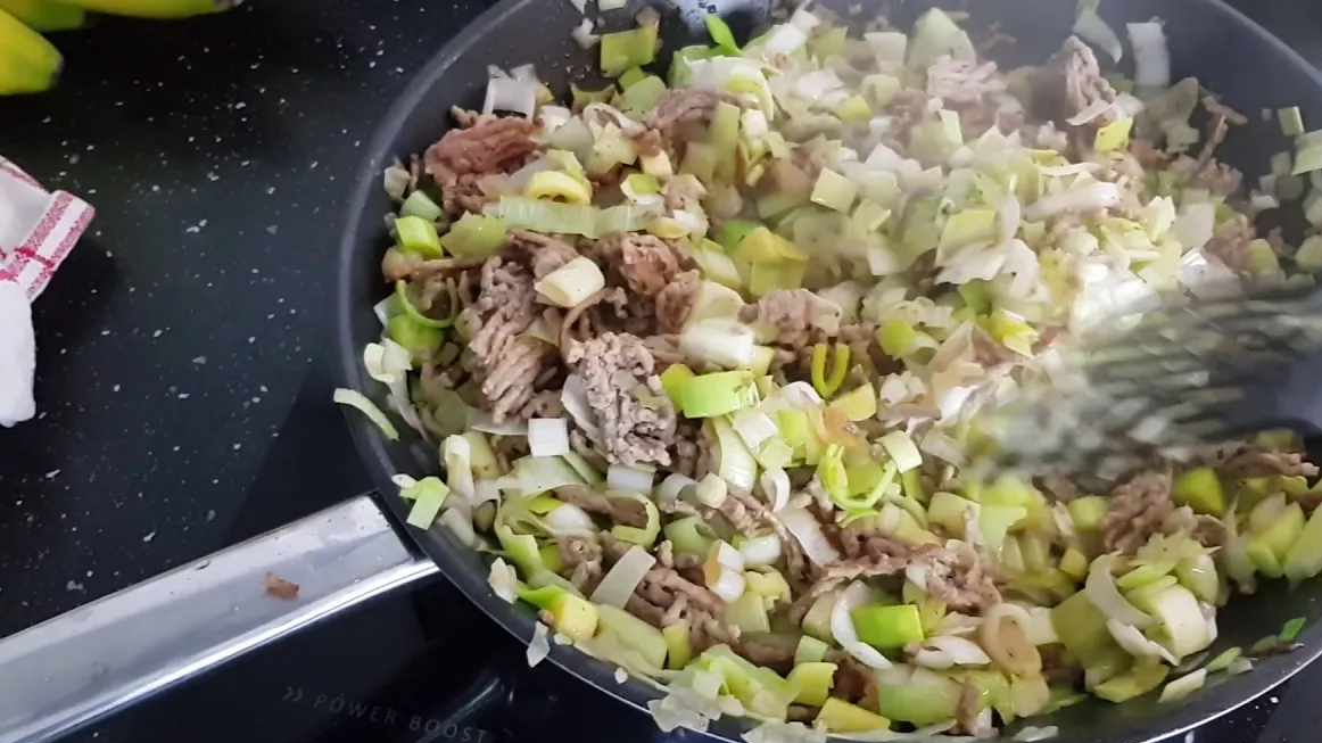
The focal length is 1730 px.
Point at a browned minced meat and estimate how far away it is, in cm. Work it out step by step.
Position in the image: (505, 343)
Edge pixels: (498, 259), (510, 419)
Size in the image = sqrt((510 - 498)^2 + (419 - 259)^2) = 160 px
Real size: about 4.2 cm
Depth = focal length * real size / size in the image = 1730 * 4.2 / 160 = 45.4 cm
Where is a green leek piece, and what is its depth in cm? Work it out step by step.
Position in the image: (918, 699)
Edge pixels: (875, 699), (960, 698)
Size in the image = sqrt((960 - 875)^2 + (699 - 698)^2) = 85 px
Real size: about 2.0 cm
Depth = focal length * real size / size in the image = 1730 * 2.0 / 85 = 40.7 cm
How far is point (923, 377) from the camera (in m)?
0.460
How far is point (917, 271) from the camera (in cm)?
48.2
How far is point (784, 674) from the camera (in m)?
0.423
